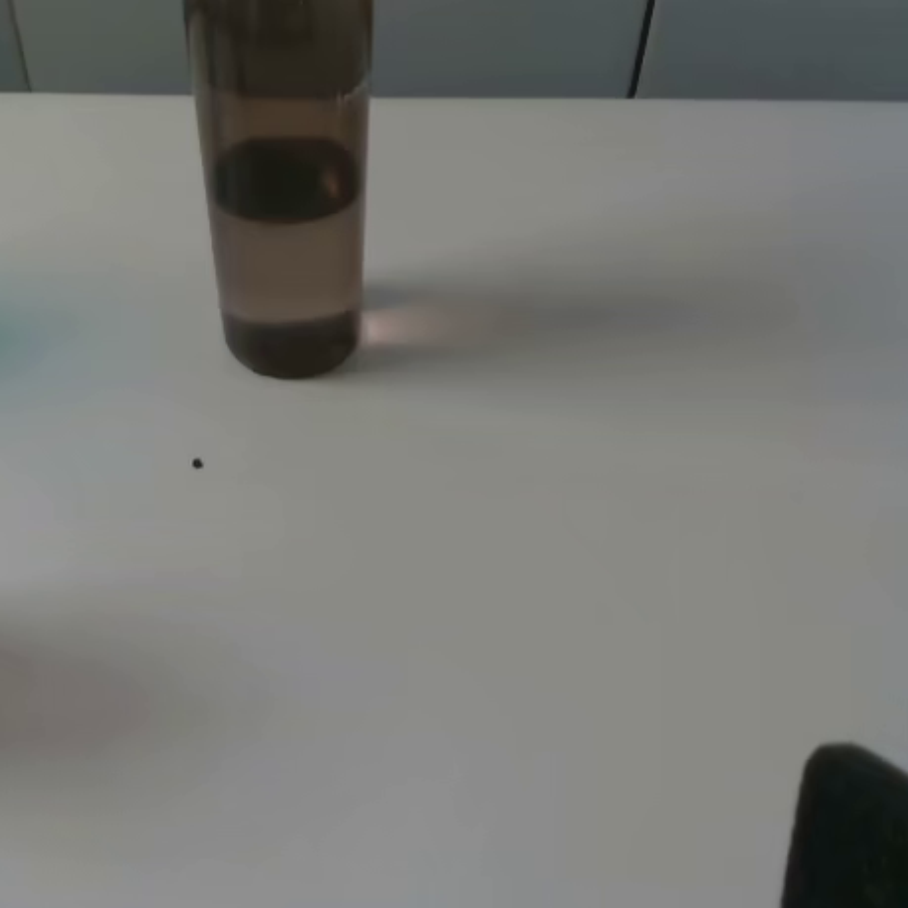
how far do the fingers have to go forward to get to the bottle at (285,198)
Answer in centimeters. Answer in a sentence.
The fingertips would draw even with the bottle at (285,198) after a forward move of 34.8 centimetres.

Follow the gripper's pointing line: does it get within 2 centimetres of the bottle at (285,198)?
yes

